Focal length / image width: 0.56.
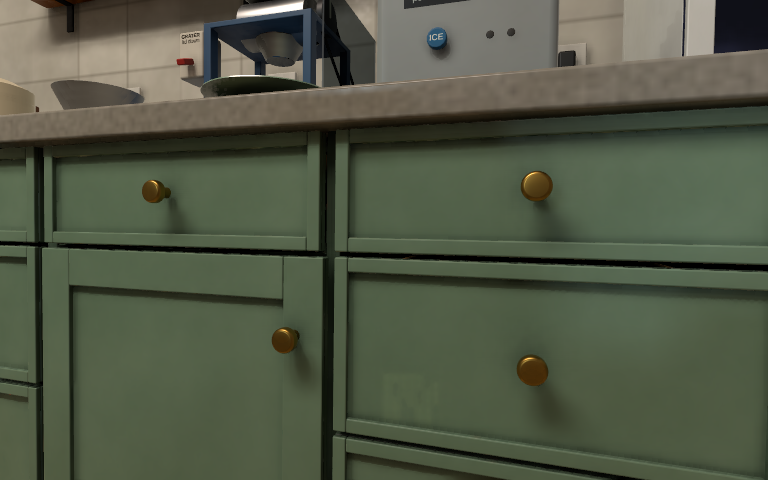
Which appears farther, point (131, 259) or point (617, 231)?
point (131, 259)

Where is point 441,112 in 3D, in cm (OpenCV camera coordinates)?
(5.6, -12.5, 42.9)

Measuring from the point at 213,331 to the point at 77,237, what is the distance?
0.239 meters

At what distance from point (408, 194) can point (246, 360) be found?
279 mm

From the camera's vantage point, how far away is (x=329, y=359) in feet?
1.658

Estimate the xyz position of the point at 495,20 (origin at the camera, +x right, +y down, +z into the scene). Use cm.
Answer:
(13.7, -27.0, 53.7)

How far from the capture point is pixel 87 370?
598mm

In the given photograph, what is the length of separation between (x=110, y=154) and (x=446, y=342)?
19.26 inches

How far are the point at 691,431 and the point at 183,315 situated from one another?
1.827ft

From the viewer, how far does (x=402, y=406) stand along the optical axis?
1.542 ft

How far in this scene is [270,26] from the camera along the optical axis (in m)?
0.722

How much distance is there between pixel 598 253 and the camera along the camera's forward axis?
0.405 meters

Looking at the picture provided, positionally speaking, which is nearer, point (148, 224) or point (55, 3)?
point (148, 224)

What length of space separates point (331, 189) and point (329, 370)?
20.9cm

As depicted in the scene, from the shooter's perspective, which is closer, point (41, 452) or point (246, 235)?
point (246, 235)

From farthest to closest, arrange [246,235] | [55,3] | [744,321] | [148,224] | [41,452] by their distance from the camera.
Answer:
[55,3], [41,452], [148,224], [246,235], [744,321]

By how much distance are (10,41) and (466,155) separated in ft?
5.885

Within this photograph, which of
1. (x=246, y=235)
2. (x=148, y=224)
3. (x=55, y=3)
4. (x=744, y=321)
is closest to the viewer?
(x=744, y=321)

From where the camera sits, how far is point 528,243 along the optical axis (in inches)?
16.63

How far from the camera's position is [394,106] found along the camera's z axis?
0.442 metres

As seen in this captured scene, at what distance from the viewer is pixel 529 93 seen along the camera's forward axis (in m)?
0.405

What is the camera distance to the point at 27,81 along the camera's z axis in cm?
145.8

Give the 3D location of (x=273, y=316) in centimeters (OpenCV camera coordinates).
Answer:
(-13.0, 9.0, 51.3)
